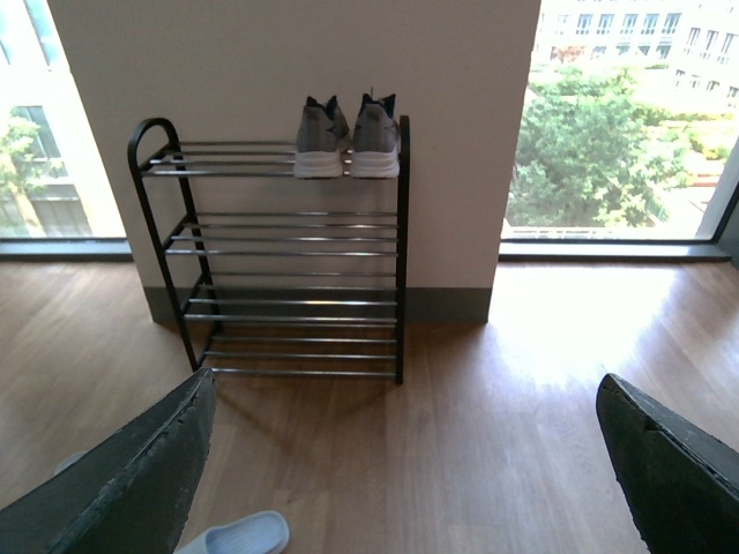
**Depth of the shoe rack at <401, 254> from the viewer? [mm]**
Around 870 mm.

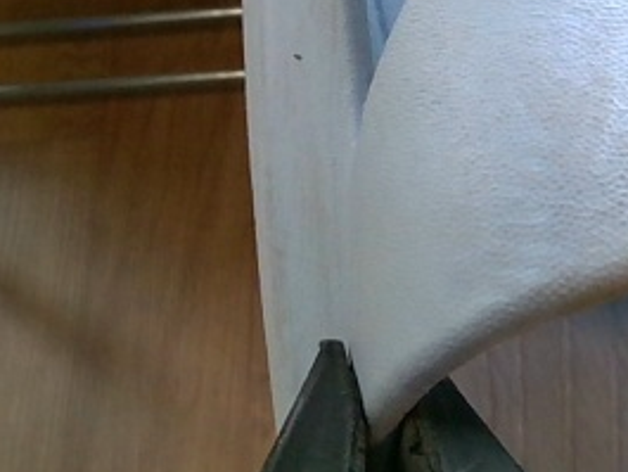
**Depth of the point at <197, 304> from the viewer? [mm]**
Around 575 mm.

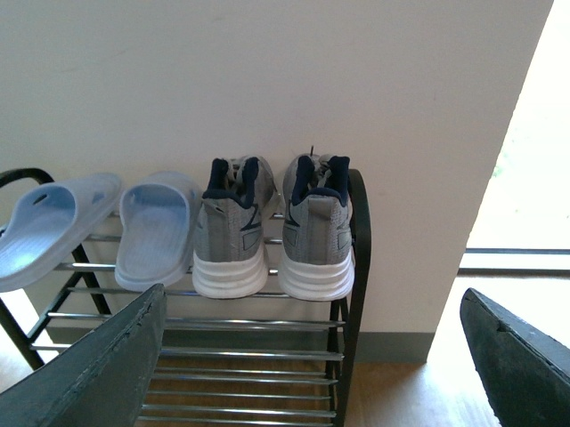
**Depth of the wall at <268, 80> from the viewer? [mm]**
Around 517 mm.

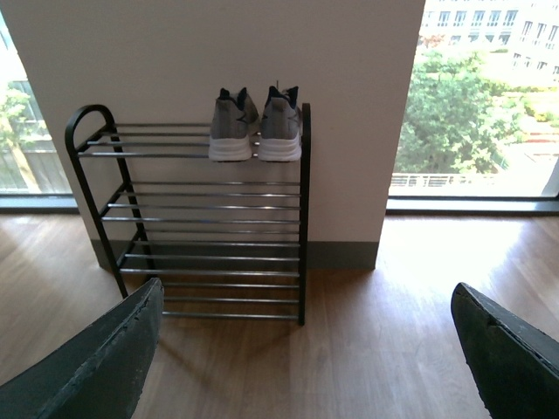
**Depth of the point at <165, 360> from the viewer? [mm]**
Around 860 mm.

